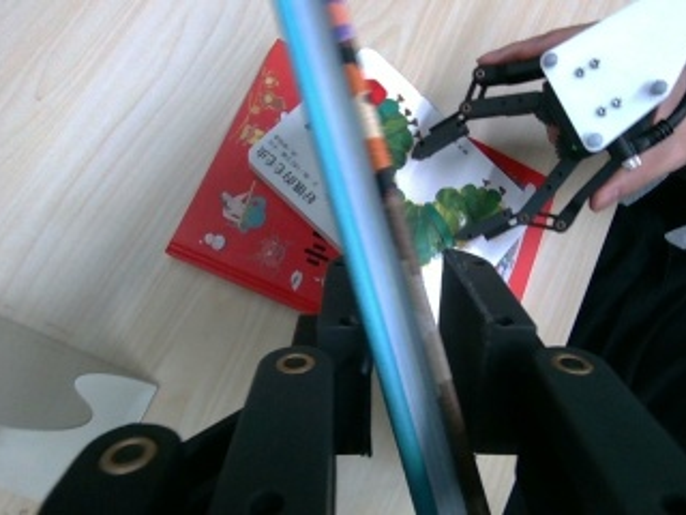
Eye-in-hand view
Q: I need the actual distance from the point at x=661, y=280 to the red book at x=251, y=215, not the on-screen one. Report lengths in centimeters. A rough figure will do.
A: Approx. 40cm.
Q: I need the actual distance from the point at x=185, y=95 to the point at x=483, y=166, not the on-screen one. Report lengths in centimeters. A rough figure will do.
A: Approx. 22cm.
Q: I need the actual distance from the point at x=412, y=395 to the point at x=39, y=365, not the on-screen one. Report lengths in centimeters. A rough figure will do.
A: Approx. 22cm.
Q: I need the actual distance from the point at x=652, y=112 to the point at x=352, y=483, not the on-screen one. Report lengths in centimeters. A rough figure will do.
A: Approx. 28cm.
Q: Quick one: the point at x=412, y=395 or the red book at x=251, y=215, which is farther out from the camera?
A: The red book at x=251, y=215.
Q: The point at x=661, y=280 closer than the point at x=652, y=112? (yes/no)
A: No.
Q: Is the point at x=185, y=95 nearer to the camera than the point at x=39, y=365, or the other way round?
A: The point at x=39, y=365.
